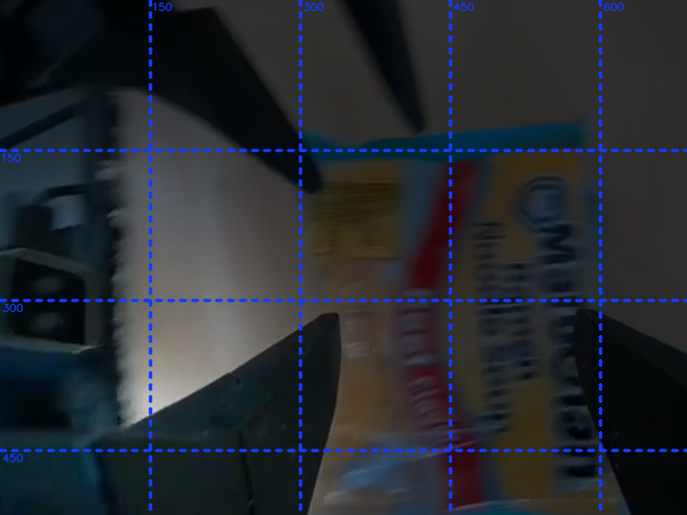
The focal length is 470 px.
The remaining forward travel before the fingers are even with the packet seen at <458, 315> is 4.1 cm.
